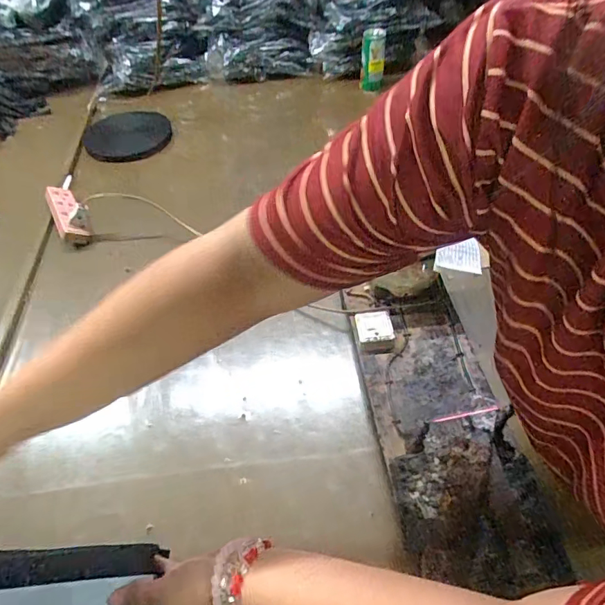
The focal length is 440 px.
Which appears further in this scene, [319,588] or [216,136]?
[216,136]

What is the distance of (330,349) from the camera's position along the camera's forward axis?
0.618 m

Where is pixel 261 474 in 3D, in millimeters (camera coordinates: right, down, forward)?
(-48, 201, 520)

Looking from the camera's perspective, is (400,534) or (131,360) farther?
(400,534)

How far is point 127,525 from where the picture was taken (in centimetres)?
49.3

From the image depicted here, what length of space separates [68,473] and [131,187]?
2.161ft

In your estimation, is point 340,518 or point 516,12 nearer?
point 516,12

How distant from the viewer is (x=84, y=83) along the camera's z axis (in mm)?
1108

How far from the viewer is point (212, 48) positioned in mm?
1037

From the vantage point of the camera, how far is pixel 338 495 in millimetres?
505

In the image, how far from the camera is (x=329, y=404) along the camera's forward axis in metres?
0.579

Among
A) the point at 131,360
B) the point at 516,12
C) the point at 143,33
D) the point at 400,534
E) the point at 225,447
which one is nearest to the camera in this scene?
the point at 516,12

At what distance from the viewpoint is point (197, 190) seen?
108.6 cm

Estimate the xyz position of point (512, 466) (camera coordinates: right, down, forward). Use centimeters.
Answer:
(22.5, 17.6, 47.5)

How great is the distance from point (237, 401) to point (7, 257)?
575 mm

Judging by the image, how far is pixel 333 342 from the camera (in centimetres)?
62.2

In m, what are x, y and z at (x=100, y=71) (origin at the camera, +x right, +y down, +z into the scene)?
(-0.498, -0.567, 1.091)

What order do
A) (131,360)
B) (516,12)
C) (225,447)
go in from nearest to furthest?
(516,12) < (131,360) < (225,447)

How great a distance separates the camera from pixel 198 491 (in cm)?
51.2

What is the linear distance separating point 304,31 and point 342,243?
931 mm

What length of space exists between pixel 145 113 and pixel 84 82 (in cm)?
23.6

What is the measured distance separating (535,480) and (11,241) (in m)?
0.934

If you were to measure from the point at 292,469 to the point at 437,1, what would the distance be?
1.075 m
